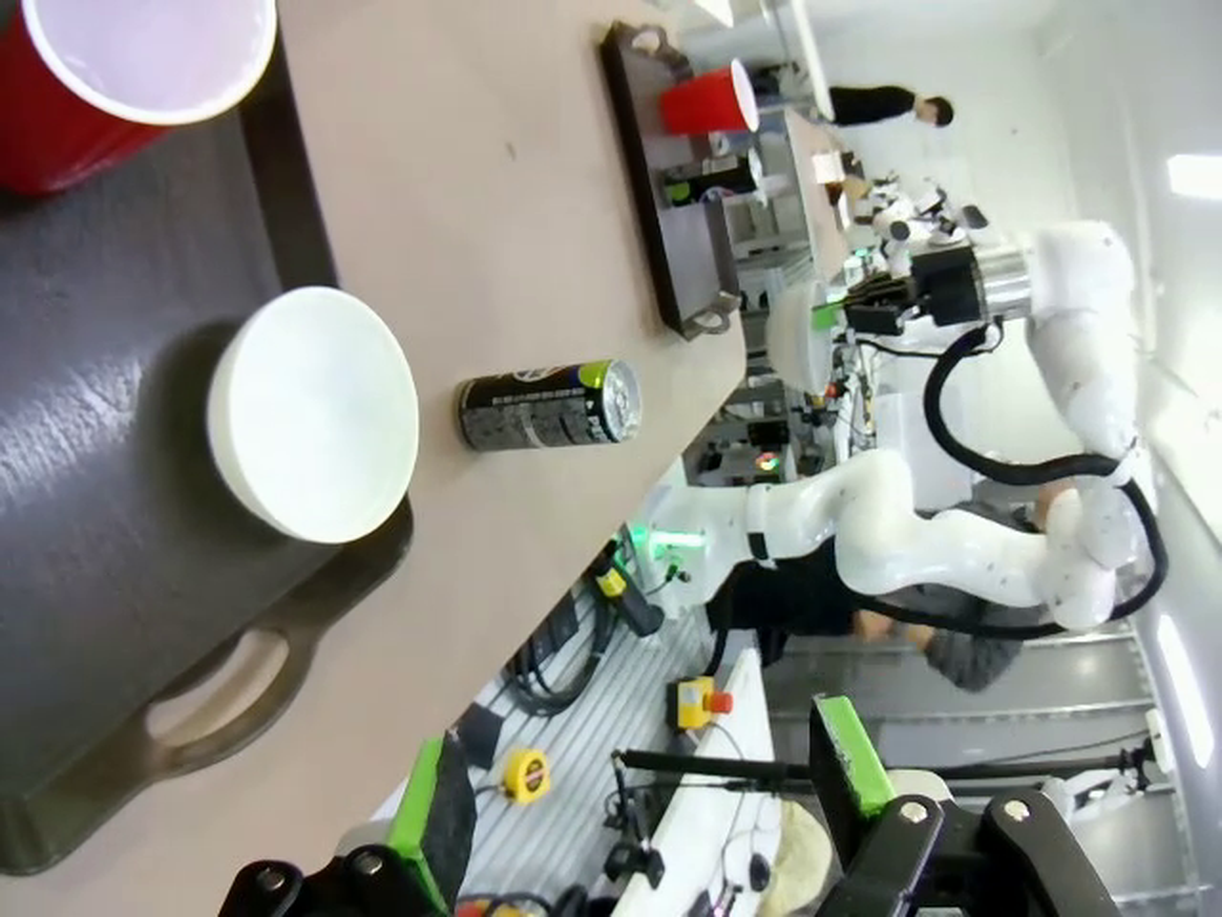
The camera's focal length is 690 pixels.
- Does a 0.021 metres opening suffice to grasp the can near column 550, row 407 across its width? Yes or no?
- no
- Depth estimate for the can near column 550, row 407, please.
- 16 inches
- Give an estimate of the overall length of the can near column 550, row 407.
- 5 inches
